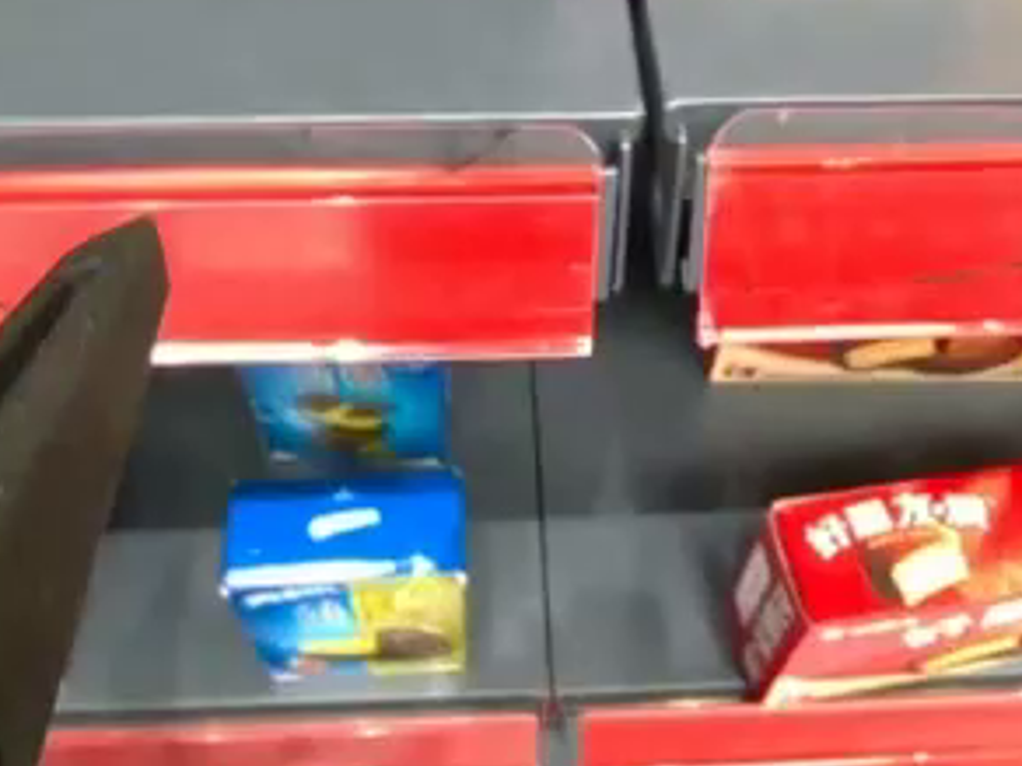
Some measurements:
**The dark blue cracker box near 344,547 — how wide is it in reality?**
92 mm

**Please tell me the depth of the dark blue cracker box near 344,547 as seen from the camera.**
446 mm

